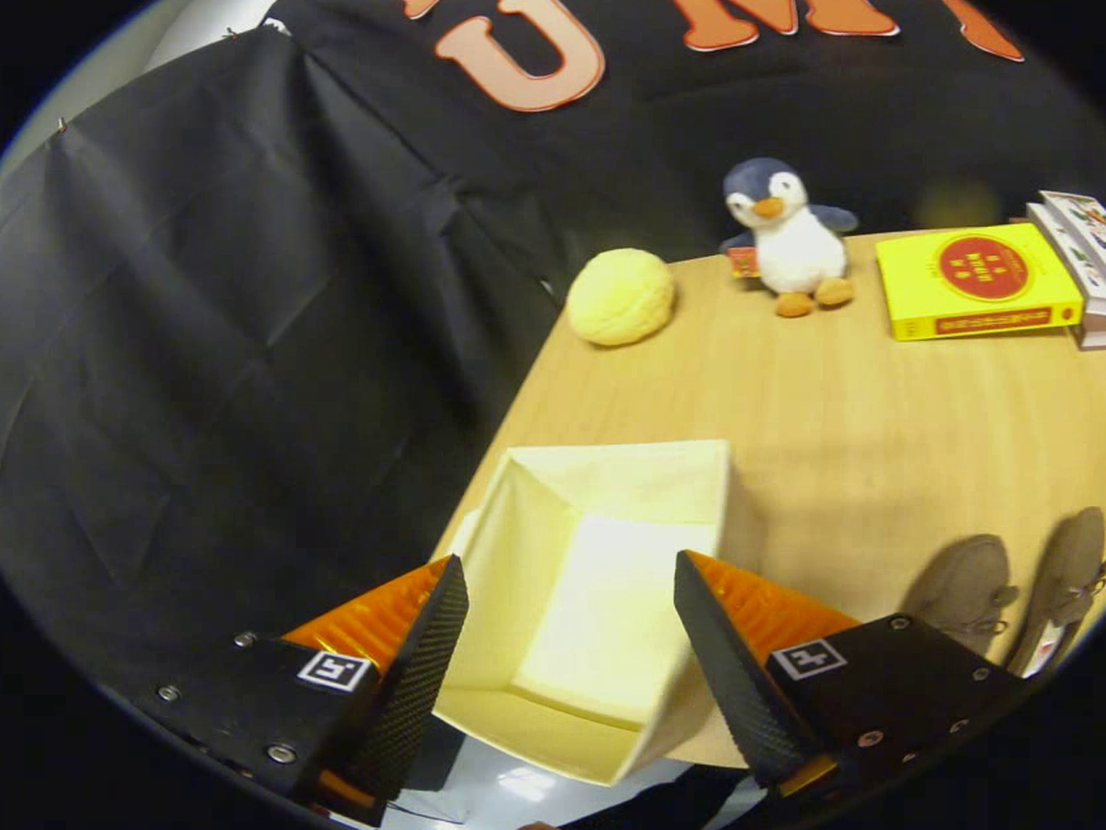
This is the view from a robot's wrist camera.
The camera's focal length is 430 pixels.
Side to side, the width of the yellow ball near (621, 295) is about 16.5 cm.
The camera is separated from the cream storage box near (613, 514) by 43.4 cm.
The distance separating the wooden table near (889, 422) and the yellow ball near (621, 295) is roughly 40.5 cm.
